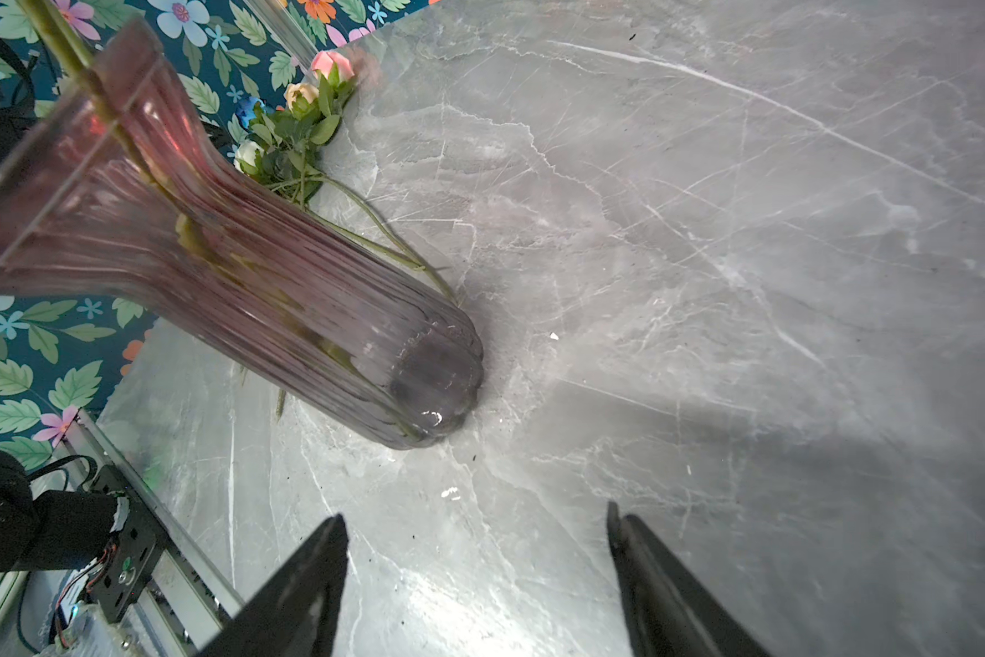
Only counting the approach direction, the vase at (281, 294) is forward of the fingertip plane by 3 in.
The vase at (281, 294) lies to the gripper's left.
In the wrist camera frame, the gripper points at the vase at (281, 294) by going up.
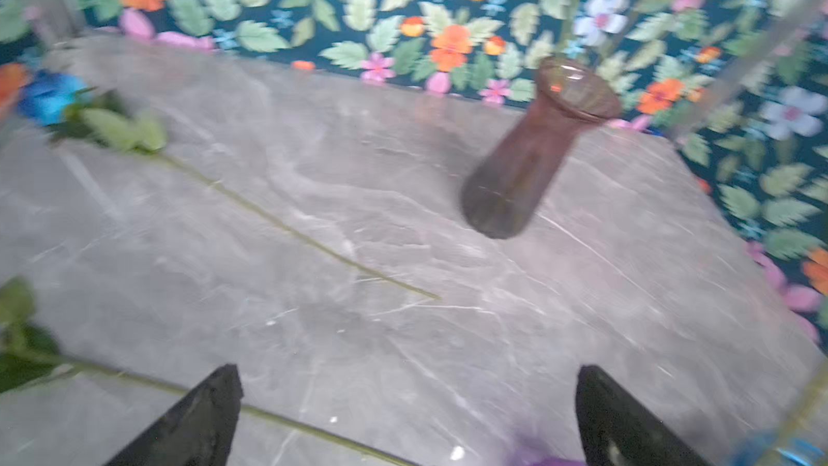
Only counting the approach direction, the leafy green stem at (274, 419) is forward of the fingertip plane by 5 in.
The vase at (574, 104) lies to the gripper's right.
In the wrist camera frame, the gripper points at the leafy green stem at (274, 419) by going down.
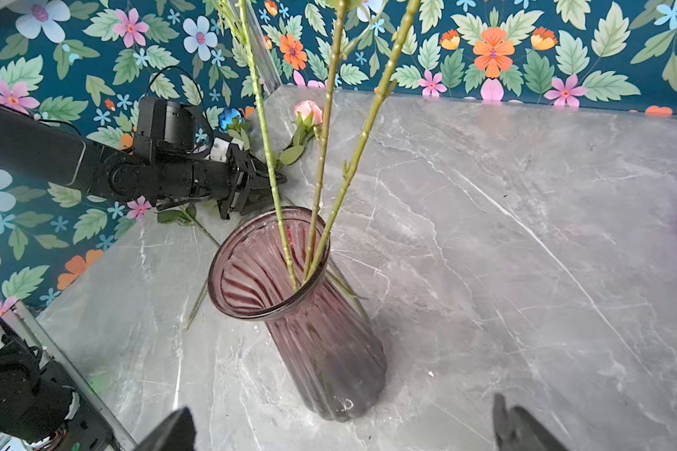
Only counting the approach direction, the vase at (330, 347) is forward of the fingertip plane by 7 in.
